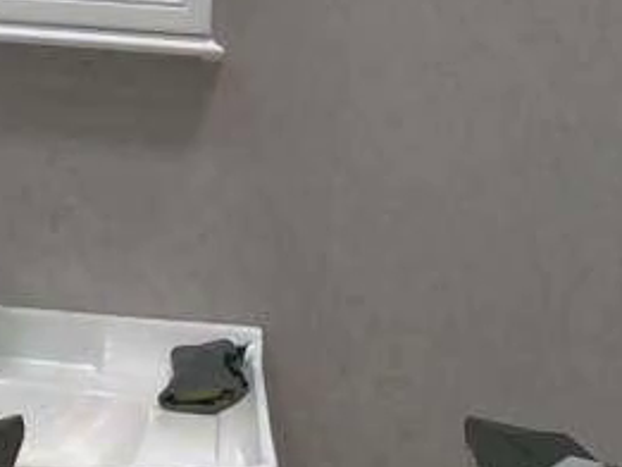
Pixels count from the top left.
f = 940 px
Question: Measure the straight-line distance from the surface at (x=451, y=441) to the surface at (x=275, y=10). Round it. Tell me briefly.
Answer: The distance is about 0.6 meters.

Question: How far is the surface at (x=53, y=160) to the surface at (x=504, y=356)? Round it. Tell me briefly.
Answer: Close to 0.7 meters.

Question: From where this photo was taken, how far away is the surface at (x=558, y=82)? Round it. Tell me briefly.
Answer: Estimated at 1.3 meters.

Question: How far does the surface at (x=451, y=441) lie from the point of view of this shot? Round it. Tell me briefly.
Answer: About 1.3 meters.

